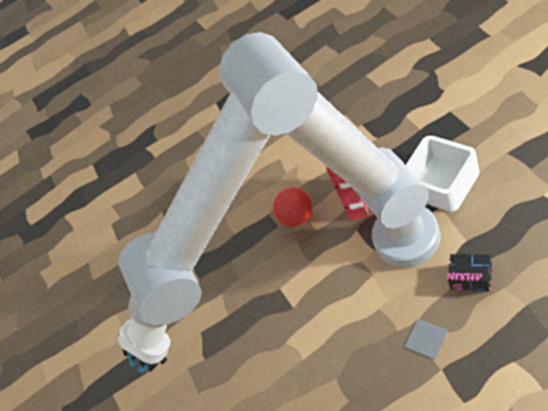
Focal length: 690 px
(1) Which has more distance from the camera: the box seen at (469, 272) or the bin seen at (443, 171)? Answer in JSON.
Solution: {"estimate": "bin"}
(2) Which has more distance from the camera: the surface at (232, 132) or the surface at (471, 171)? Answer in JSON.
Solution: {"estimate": "surface at (471, 171)"}
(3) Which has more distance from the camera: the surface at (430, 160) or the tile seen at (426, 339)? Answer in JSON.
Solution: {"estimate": "surface at (430, 160)"}
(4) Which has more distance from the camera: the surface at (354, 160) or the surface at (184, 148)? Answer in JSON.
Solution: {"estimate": "surface at (184, 148)"}
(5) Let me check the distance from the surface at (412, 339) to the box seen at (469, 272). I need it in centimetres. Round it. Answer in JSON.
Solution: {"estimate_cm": 15}
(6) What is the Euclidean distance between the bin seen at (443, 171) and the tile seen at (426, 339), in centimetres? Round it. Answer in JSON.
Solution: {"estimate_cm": 35}
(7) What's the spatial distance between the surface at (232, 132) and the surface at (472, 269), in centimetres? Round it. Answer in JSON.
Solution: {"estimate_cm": 52}
